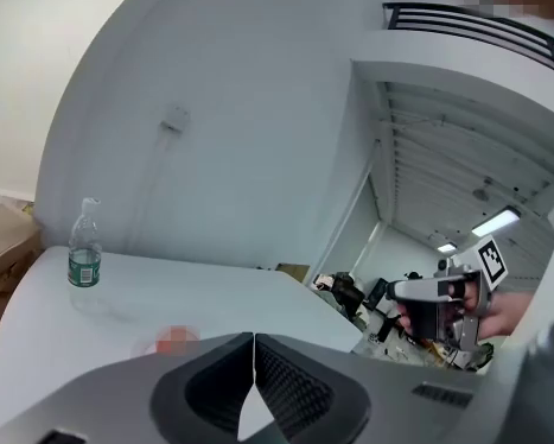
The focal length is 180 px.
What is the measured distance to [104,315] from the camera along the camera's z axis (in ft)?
0.76

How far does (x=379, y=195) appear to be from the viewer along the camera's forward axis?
3.55 metres

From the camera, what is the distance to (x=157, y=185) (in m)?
0.55

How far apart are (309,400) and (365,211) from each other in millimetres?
3963

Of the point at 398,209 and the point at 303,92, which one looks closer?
the point at 303,92

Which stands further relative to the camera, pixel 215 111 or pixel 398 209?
pixel 398 209

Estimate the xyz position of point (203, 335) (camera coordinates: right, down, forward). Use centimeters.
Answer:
(-16.4, 25.6, 33.2)

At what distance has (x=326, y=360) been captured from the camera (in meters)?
0.07

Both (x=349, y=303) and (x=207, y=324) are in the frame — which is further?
(x=349, y=303)

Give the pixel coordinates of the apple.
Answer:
[178, 337]

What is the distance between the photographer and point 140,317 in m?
0.28

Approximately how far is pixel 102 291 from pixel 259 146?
0.81 m

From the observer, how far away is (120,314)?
0.26 m

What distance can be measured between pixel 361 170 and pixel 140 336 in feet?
7.39

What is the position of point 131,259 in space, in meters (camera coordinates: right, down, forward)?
(-0.465, 0.107, 0.452)

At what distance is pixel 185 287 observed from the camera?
46.8 centimetres

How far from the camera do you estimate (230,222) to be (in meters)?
0.86

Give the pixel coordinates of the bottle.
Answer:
(84,254)

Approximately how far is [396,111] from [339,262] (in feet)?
9.12
